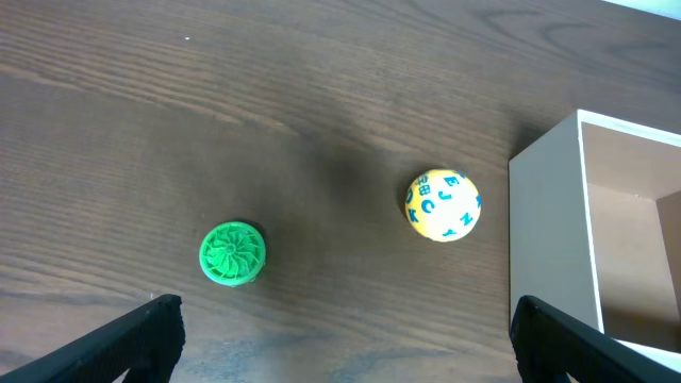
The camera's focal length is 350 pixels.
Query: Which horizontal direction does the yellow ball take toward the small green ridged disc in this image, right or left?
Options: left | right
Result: left
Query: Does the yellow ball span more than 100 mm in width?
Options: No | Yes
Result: No
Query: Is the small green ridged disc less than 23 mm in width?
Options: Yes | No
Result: No
